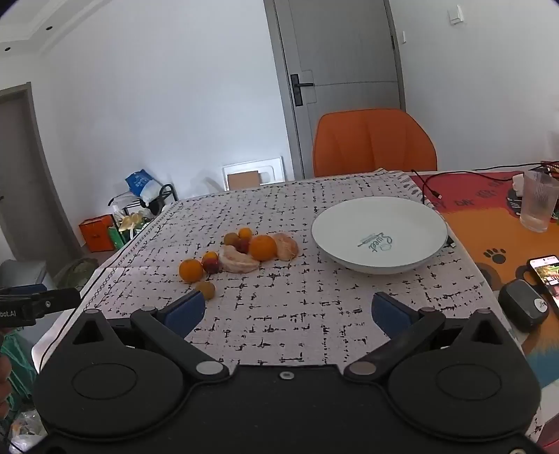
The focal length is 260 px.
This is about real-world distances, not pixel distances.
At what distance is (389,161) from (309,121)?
1.001 meters

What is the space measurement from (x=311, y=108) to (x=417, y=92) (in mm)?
746

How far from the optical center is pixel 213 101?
5.529 ft

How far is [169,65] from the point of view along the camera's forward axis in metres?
1.533

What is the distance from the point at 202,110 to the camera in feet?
5.647

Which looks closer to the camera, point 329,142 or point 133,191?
point 329,142

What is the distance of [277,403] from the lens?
44mm

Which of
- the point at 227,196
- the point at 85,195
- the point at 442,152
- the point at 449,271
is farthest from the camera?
the point at 85,195

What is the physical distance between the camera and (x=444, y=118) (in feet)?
3.679

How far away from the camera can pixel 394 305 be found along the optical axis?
103mm

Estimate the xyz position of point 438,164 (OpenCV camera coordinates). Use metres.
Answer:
(0.888, -0.386, 1.309)

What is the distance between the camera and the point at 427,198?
1.541ft

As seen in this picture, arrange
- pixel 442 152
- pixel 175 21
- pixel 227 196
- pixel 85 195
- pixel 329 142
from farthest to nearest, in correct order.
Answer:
pixel 85 195 → pixel 175 21 → pixel 442 152 → pixel 329 142 → pixel 227 196

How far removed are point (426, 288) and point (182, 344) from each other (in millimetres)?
304

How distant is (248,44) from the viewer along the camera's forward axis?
4.818 ft

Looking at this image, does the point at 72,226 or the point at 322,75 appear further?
the point at 72,226

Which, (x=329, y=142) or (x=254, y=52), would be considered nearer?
(x=329, y=142)

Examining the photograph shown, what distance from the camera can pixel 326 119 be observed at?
877 mm

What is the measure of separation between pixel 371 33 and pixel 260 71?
847 millimetres

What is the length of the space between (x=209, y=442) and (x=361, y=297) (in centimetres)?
29.0

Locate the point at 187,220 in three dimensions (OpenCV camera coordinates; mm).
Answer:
(-241, -25, 599)

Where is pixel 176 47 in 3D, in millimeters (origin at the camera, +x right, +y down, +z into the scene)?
(-830, -1368, 1463)

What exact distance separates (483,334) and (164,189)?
2243mm
